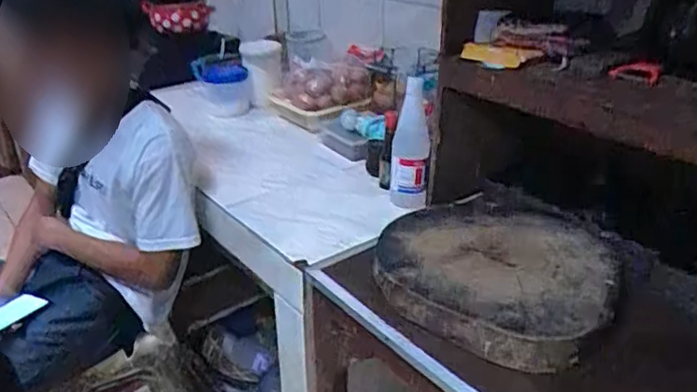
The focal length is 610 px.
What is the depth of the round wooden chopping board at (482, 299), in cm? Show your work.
Opposite edges: (373, 278), (620, 291)
Physical size ~ 38.0 cm
Apparent size = sqrt((620 - 373)**2 + (291 - 278)**2) = 247 px
Depth = focal length * physical size / apparent size = 610 * 38.0 / 247 = 93.8 cm
